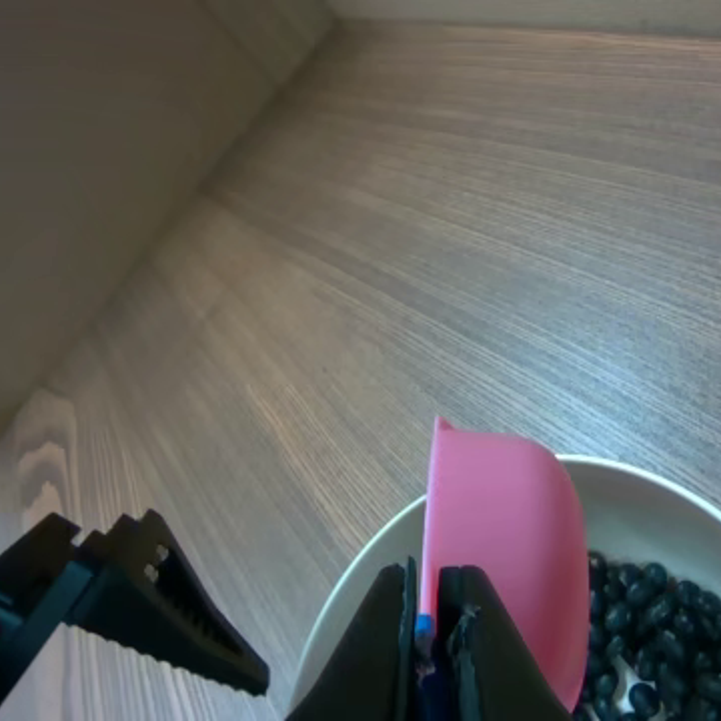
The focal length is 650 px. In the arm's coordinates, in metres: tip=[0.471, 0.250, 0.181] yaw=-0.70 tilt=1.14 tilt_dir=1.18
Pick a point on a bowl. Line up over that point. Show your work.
Bowl: at (653, 521)
Going straight down, the gripper lands at: (691, 708)
Error right in the image ≈ 0.005 m, ignoring height (the point only appears left of the landing spot because of the viewpoint)
Error up in the image ≈ 0.047 m
Image right, in the arm's axes = (cos(yaw), sin(yaw)) = (cos(-0.70), sin(-0.70)) = (0.765, -0.644)
Image up, in the arm's axes = (-sin(yaw), cos(yaw)) = (0.644, 0.765)
Move = error right × image right + error up × image up = 0.005 × (0.765, -0.644) + 0.047 × (0.644, 0.765) = (0.034, 0.033) m
New position = tip + move = (0.471, 0.250) + (0.034, 0.033) = (0.505, 0.283) m
Length of the move = √(0.034² + 0.033²) = 0.047 m
Lined up to begin with (within 0.02 m)? 0.047 ≥ 0.02, so no
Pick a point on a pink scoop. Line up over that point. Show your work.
Pink scoop: at (503, 503)
Going straight down, the gripper lands at: (691, 708)
Error right in the image ≈ 0.002 m
Error up in the image ≈ 0.021 m
Image right, in the arm's axes = (cos(yaw), sin(yaw)) = (cos(-0.70), sin(-0.70)) = (0.765, -0.644)
Image up, in the arm's axes = (-sin(yaw), cos(yaw)) = (0.644, 0.765)
Move = error right × image right + error up × image up = 0.002 × (0.765, -0.644) + 0.021 × (0.644, 0.765) = (0.015, 0.015) m
New position = tip + move = (0.471, 0.250) + (0.015, 0.015) = (0.486, 0.265) m
Length of the move = √(0.015² + 0.015²) = 0.021 m
Lined up to begin with (within 0.02 m)? 0.021 ≥ 0.02, so no
